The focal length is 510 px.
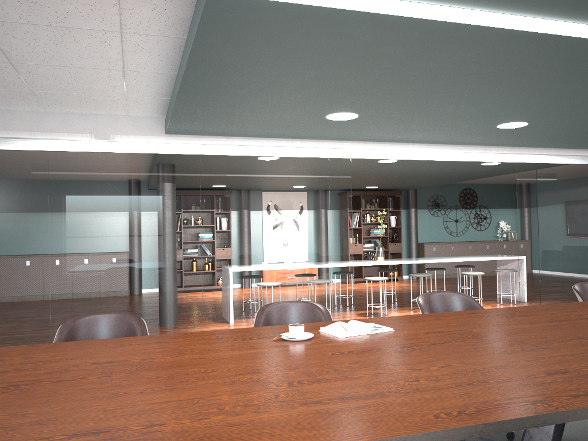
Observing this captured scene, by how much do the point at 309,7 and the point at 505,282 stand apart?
7266mm

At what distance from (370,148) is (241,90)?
7.35 feet

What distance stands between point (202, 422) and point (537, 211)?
18.1ft

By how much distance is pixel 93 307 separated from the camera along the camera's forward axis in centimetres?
438

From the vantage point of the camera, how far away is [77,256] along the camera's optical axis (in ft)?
14.3

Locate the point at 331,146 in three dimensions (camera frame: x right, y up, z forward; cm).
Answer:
(37, 72, 497)

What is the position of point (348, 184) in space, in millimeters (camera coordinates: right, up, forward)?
(552, 362, 5130)

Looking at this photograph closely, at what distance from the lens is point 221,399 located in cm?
138

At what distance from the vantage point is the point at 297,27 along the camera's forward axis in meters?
2.19

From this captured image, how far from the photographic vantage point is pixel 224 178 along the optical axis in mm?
4745

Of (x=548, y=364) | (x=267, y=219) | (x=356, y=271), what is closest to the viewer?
(x=548, y=364)

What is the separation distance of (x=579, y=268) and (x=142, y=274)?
4916 mm

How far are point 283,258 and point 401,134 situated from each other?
1.61 m

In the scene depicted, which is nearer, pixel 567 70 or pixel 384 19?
pixel 384 19

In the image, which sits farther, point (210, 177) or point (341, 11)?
point (210, 177)

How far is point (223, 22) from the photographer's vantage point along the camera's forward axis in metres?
2.11

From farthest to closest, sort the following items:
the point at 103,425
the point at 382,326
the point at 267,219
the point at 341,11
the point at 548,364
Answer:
1. the point at 267,219
2. the point at 382,326
3. the point at 341,11
4. the point at 548,364
5. the point at 103,425

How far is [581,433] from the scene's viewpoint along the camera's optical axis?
2837mm

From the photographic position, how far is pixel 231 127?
4.23 meters

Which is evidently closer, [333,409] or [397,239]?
[333,409]

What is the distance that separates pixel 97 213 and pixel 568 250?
16.9ft

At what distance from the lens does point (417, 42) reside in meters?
2.39

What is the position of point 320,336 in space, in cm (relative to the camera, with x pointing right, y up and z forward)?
(11, -50, 218)
